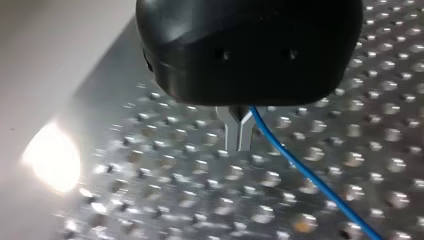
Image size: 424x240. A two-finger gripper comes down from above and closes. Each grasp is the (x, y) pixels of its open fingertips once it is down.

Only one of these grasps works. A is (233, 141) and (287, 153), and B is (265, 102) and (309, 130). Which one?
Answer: A

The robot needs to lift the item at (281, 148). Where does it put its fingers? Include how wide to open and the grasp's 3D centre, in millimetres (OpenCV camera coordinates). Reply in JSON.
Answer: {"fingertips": [[233, 158], [291, 116]], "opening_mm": 44, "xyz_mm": [27, 4, 173]}

